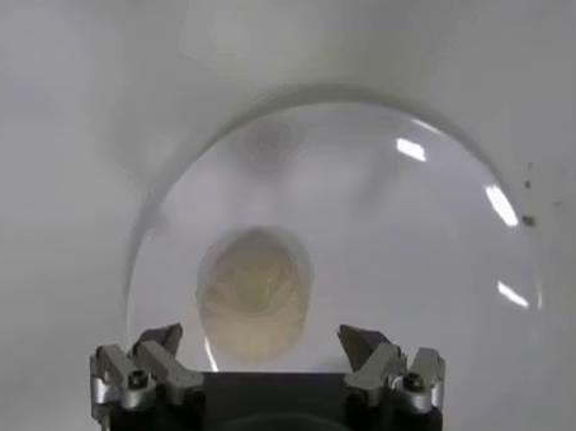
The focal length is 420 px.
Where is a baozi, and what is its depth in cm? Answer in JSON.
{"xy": [253, 297], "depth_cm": 27.9}
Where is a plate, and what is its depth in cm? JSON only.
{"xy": [440, 242], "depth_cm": 33.2}
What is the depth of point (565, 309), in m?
0.34
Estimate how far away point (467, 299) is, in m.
0.33
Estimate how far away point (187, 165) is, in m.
0.32
